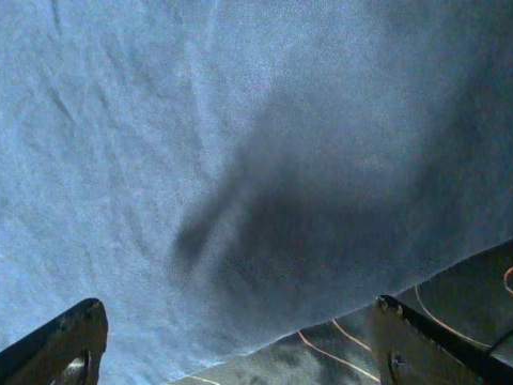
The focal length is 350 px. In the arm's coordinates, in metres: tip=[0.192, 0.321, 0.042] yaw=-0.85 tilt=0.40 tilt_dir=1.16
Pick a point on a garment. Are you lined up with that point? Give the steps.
Garment: at (210, 164)
Where the gripper would land: (249, 280)
Gap right in the image ≈ -0.015 m
Gap up in the image ≈ 0.040 m
Image right, in the arm's axes = (cos(yaw), sin(yaw)) = (cos(-0.85), sin(-0.85)) = (0.660, -0.751)
Image up, in the arm's axes = (-sin(yaw), cos(yaw)) = (0.751, 0.660)
Move = gap right * image right + gap up * image up = -0.015 * (0.660, -0.751) + 0.040 * (0.751, 0.660) = (0.020, 0.038) m
Target = tip + move = (0.192, 0.321) + (0.020, 0.038) = (0.212, 0.359) m
Length of the move = sqrt(0.020^2 + 0.038^2) = 0.043 m
Lined up (within 0.02 m)? 0.043 >= 0.02, so no
